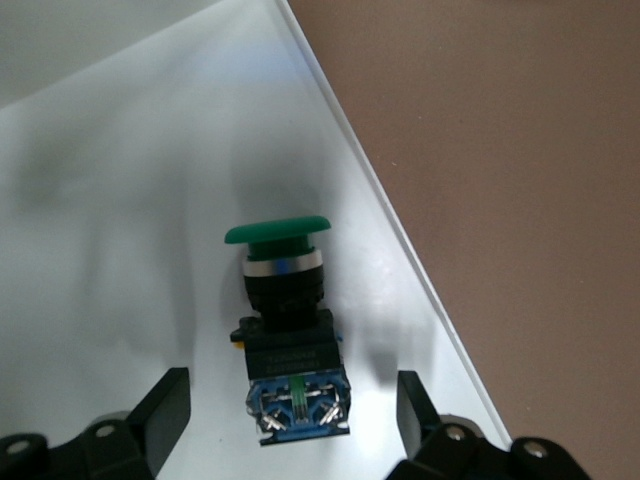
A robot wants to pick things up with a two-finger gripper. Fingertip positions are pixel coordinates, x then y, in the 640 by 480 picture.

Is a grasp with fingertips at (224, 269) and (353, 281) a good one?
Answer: Yes

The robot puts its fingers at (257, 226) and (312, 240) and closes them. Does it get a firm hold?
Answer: No

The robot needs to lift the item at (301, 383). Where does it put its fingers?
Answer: [[217, 328], [359, 309]]

